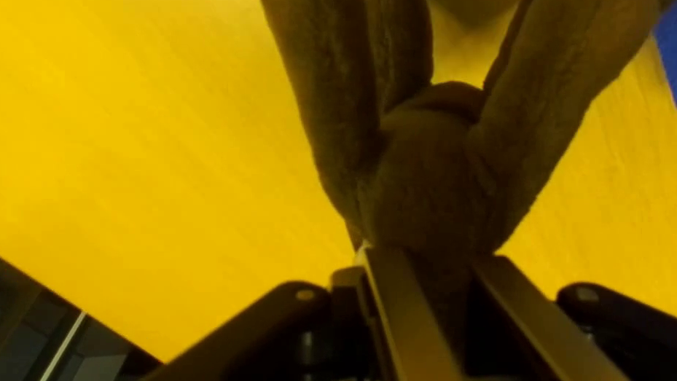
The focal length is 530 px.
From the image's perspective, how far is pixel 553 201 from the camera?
0.961 ft

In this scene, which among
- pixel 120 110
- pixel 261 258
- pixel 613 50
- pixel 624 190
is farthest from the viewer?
pixel 261 258

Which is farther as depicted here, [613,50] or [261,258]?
[261,258]

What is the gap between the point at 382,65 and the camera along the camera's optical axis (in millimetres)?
175

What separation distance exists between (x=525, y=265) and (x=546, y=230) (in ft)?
0.118

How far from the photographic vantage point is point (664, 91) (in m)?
0.230

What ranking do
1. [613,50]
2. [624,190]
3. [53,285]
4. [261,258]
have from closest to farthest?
[613,50], [624,190], [261,258], [53,285]

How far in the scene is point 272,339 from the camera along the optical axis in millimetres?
103

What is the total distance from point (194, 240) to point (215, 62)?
0.623 feet

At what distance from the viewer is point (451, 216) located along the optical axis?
13.0cm

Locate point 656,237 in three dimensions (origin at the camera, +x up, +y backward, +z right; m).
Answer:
(-0.025, -0.296, 0.170)

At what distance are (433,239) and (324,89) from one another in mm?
45

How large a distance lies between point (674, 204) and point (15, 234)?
52.7 centimetres

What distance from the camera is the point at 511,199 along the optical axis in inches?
5.28

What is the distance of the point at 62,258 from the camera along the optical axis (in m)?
0.513

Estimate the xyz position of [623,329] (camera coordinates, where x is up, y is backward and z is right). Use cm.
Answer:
(-2.9, -11.3, 5.8)

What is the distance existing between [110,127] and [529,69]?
28.7 centimetres

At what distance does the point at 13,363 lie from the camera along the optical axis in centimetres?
318.6

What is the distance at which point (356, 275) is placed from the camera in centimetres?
13.3

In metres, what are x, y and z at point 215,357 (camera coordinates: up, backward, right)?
(-0.030, -0.096, -0.022)

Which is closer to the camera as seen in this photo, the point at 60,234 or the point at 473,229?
the point at 473,229

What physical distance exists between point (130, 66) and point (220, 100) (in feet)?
0.176

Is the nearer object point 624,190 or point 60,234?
point 624,190
